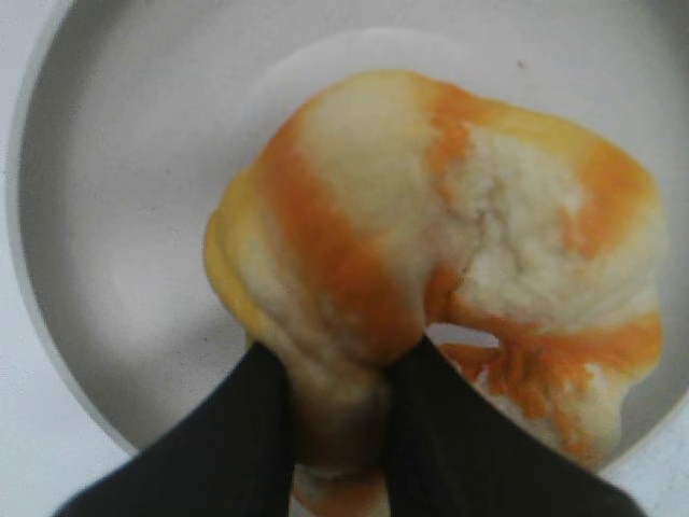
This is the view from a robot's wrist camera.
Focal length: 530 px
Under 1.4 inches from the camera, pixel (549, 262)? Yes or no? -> No.
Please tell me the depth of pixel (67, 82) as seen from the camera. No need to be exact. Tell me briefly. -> Depth: 6 inches.
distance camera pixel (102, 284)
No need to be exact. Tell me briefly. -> It's about 6 inches away.
